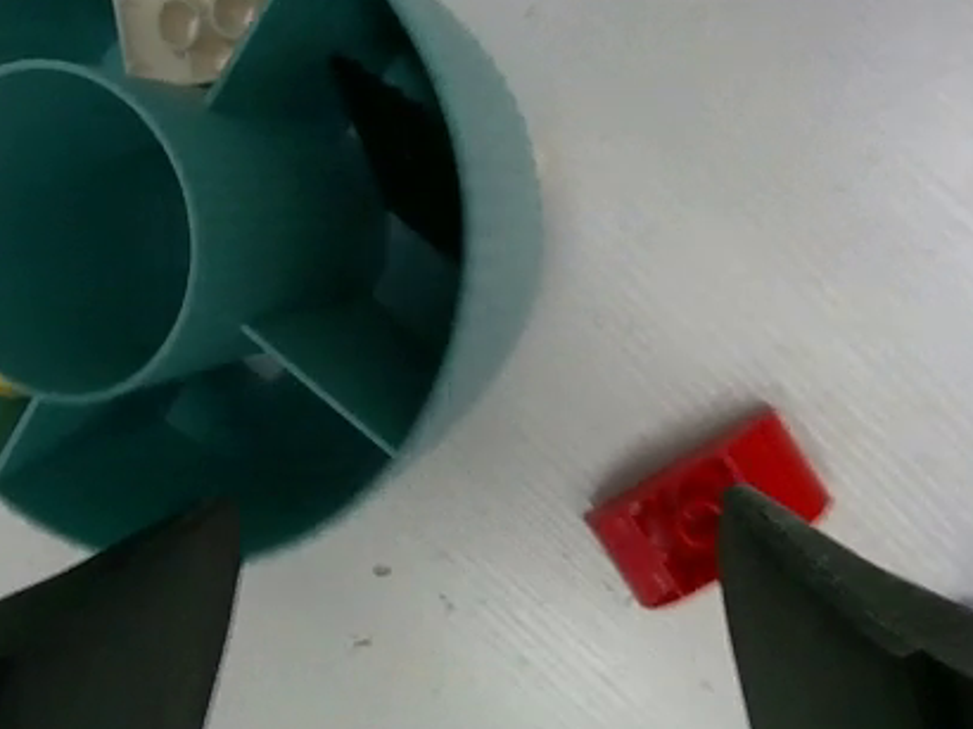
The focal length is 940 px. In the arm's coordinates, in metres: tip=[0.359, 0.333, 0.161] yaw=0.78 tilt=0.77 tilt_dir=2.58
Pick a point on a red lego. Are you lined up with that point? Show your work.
Red lego: pixel (656, 530)
Going straight down, the gripper lands at: (590, 396)
Offset right in the image ≈ 0.020 m
Offset up in the image ≈ -0.034 m
Image right, in the arm's axes = (cos(yaw), sin(yaw)) = (cos(0.78), sin(0.78)) = (0.711, 0.703)
Image up, in the arm's axes = (-sin(yaw), cos(yaw)) = (-0.703, 0.711)
Move = offset right · image right + offset up · image up = 0.020 · (0.711, 0.703) + (-0.034) · (-0.703, 0.711) = (0.038, -0.010) m
New position = tip + move = (0.359, 0.333) + (0.038, -0.010) = (0.397, 0.323) m
Length of the move = √(0.038² + (-0.010)²) = 0.039 m
Lined up (within 0.02 m)? 0.039 ≥ 0.02, so no
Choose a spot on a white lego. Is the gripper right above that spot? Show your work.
White lego: pixel (186, 3)
Going straight down, the gripper lands at: (590, 396)
Offset right in the image ≈ -0.091 m
Offset up in the image ≈ 0.103 m
Image right, in the arm's axes = (cos(yaw), sin(yaw)) = (cos(0.78), sin(0.78)) = (0.711, 0.703)
Image up, in the arm's axes = (-sin(yaw), cos(yaw)) = (-0.703, 0.711)
Move = offset right · image right + offset up · image up = -0.091 · (0.711, 0.703) + 0.103 · (-0.703, 0.711) = (-0.137, 0.009) m
New position = tip + move = (0.359, 0.333) + (-0.137, 0.009) = (0.222, 0.342) m
Length of the move = √((-0.137)² + 0.009²) = 0.137 m
Lined up (within 0.02 m)? 0.137 ≥ 0.02, so no
